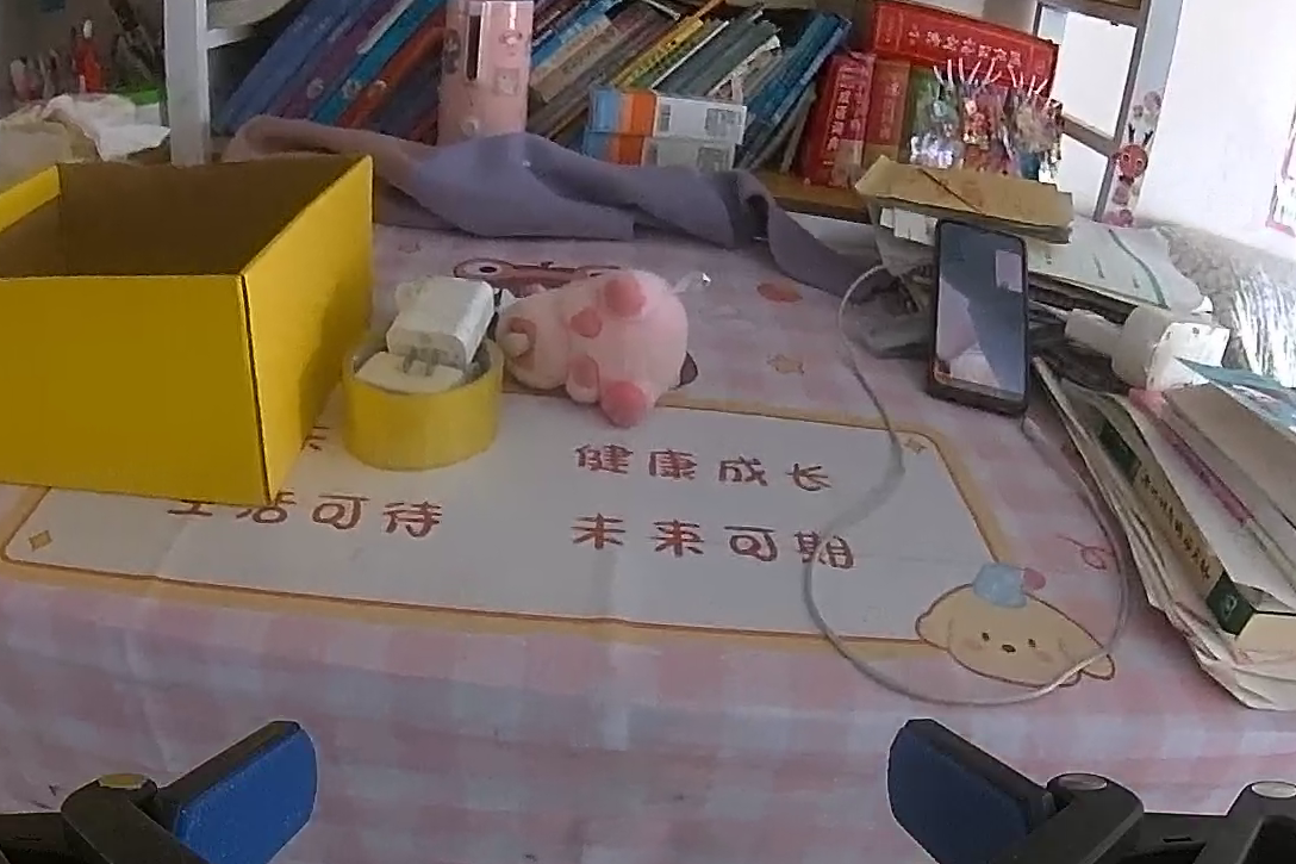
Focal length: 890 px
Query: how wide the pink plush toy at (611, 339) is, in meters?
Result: I'd estimate 0.098 m.
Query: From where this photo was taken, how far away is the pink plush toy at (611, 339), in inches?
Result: Roughly 18.5 in.
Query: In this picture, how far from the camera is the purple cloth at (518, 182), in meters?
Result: Estimated at 0.701 m.
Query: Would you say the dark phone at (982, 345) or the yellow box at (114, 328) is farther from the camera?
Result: The dark phone is further away.
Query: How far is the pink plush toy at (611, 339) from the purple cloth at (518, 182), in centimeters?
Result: The distance is about 30.3 cm.
